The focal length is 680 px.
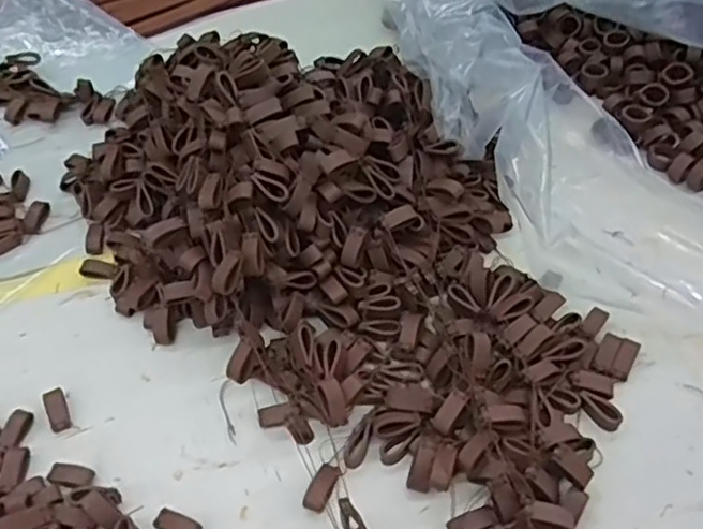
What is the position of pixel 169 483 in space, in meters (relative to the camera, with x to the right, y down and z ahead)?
(-0.090, 0.108, 0.337)

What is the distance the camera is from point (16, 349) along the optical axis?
39.6 centimetres

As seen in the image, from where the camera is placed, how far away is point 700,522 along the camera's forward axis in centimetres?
30.8

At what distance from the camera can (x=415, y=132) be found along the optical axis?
0.426 metres

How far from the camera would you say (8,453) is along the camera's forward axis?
0.348 m

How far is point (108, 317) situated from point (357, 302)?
149mm

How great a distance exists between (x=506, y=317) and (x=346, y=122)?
145mm

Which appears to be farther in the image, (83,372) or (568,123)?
(568,123)

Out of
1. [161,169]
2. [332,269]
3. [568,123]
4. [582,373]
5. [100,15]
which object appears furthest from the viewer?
[100,15]

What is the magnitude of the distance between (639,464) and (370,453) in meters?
0.129

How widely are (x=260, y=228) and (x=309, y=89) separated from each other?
0.330 feet

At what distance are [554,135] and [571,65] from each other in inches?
3.17

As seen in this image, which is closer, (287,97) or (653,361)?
(653,361)

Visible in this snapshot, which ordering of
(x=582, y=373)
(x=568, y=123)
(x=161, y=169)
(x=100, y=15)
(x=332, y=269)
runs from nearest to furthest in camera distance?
(x=582, y=373) → (x=332, y=269) → (x=161, y=169) → (x=568, y=123) → (x=100, y=15)

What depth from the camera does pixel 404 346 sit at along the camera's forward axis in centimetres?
36.3

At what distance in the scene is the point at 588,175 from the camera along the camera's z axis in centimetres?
44.4

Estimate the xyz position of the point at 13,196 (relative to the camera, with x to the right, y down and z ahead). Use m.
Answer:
(-0.228, -0.045, 0.464)

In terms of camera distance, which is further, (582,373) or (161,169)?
(161,169)

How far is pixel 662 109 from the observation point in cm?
46.8

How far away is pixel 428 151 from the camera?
1.375ft

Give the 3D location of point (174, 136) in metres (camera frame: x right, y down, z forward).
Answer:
(-0.108, -0.078, 0.419)

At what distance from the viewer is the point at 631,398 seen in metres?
0.346

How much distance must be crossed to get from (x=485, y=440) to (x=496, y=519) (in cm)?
3.5
